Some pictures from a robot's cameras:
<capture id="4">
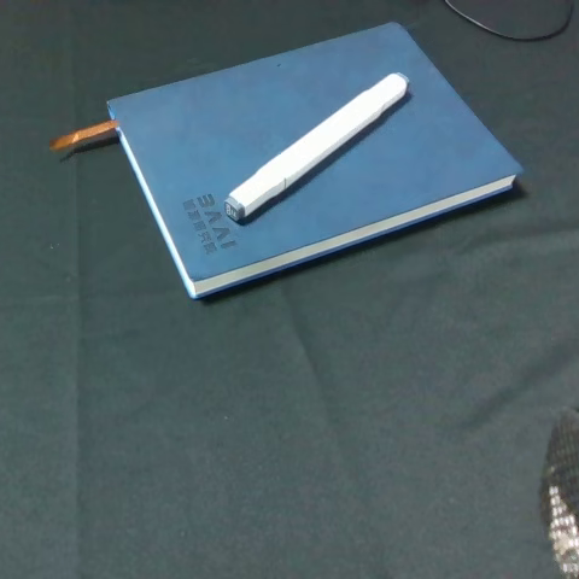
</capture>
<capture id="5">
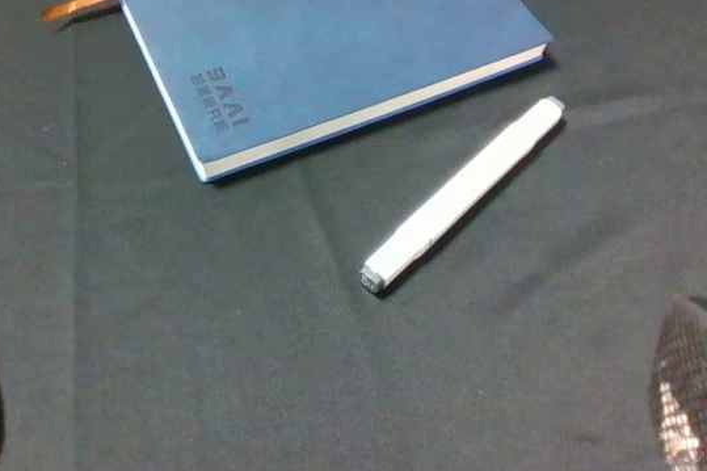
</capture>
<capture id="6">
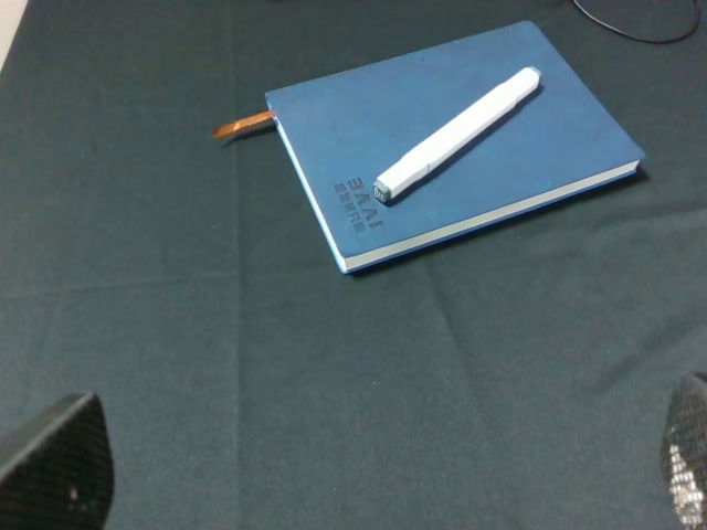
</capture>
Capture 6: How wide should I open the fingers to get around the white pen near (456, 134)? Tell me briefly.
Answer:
About 2cm, judging by the image.
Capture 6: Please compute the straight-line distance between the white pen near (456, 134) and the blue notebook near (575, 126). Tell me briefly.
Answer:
Around 8cm, point to point.
